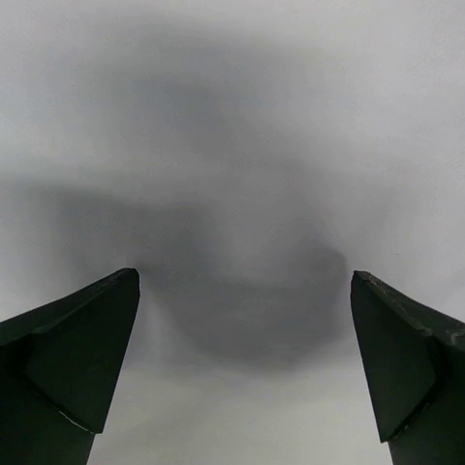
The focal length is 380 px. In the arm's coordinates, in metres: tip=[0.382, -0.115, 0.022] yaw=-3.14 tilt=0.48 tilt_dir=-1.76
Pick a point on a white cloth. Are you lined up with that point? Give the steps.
White cloth: at (245, 150)
Spot straight below the gripper: (241, 267)
Offset right in the picture ≈ 0.003 m
Offset up in the picture ≈ 0.048 m
Picture right, in the arm's axes = (cos(yaw), sin(yaw)) = (cos(-3.14), sin(-3.14)) = (-1.000, -0.002)
Picture up, in the arm's axes = (-sin(yaw), cos(yaw)) = (0.002, -1.000)
Move = offset right × picture right + offset up × picture up = 0.003 × (-1.000, -0.002) + 0.048 × (0.002, -1.000) = (-0.003, -0.048) m
Target = tip + move = (0.382, -0.115) + (-0.003, -0.048) = (0.379, -0.163) m
Distance to move = √((-0.003)² + (-0.048)²) = 0.048 m
Lined up (within 0.02 m)? 0.048 ≥ 0.02, so no
